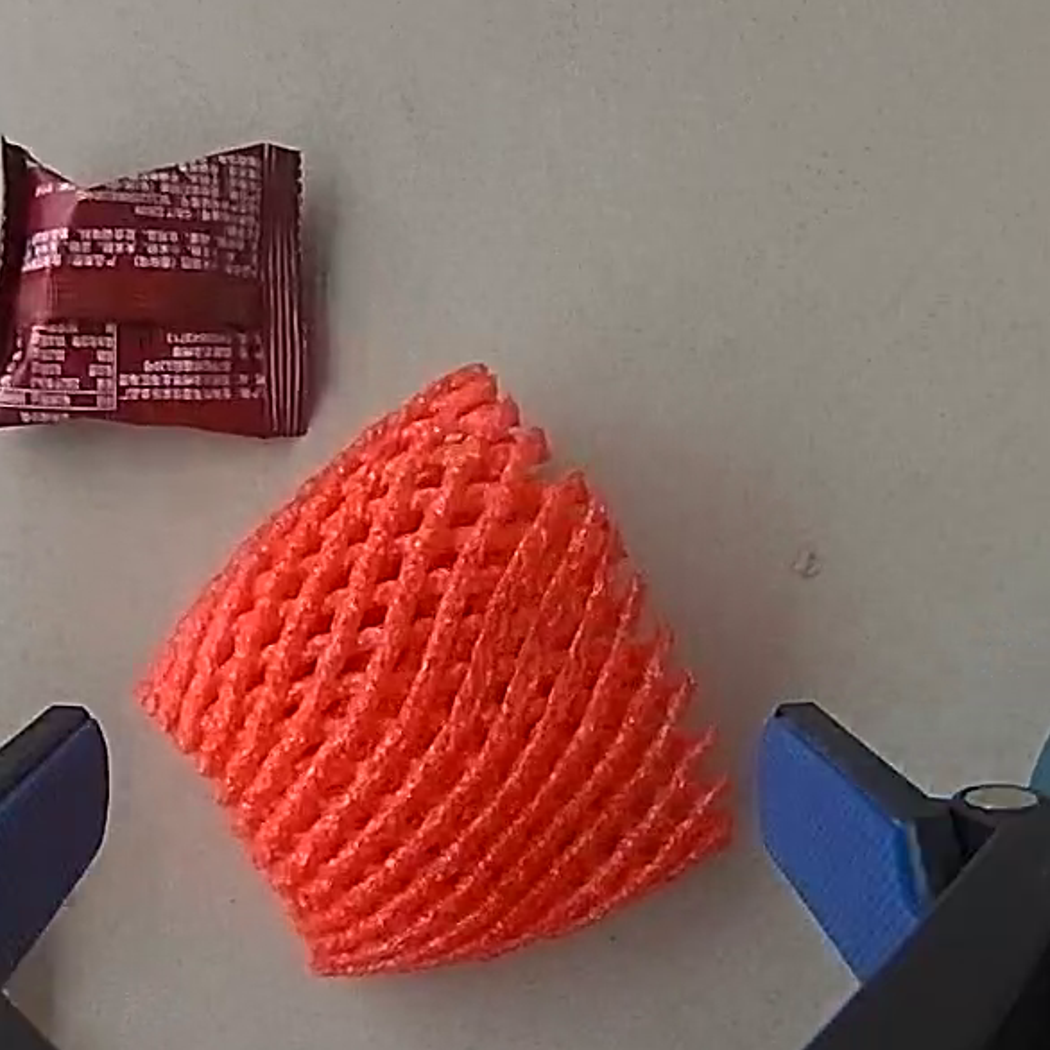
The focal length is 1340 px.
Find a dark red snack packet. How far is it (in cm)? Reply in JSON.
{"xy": [144, 294], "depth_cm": 24.1}
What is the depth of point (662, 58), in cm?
28.8
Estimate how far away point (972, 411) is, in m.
0.276
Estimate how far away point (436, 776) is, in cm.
20.2
